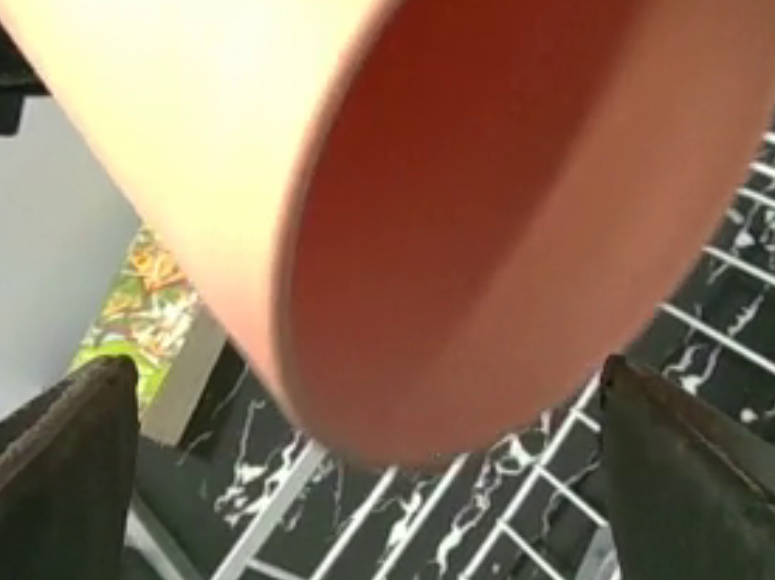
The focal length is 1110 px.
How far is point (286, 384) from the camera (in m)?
0.120
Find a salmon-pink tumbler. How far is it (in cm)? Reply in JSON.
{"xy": [519, 29], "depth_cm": 16.8}
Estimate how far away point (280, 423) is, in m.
0.646
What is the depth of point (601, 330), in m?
0.156
